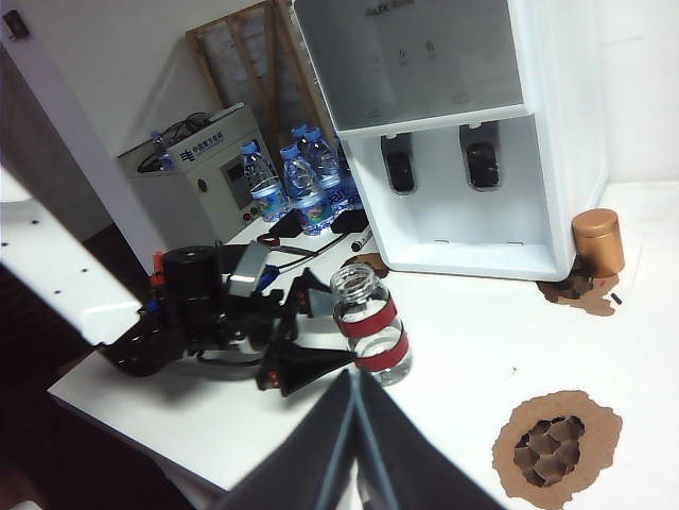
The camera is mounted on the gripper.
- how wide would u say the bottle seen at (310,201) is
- 5.8 centimeters
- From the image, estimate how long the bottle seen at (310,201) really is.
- 16.1 centimeters
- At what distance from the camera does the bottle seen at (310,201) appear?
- 86.4 centimeters
